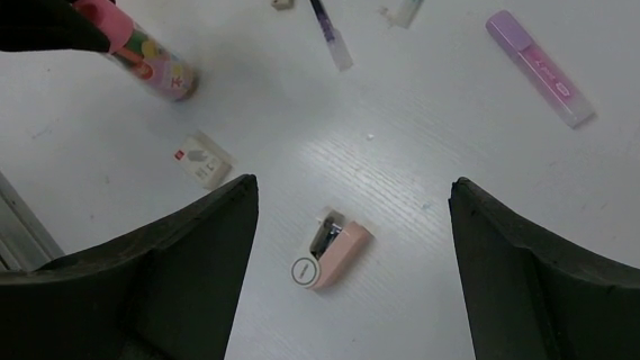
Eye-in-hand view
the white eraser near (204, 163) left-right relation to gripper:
left
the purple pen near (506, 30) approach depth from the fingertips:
22.6 cm
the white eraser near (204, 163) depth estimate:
42.0 cm
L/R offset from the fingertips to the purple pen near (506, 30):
12.1 cm to the right
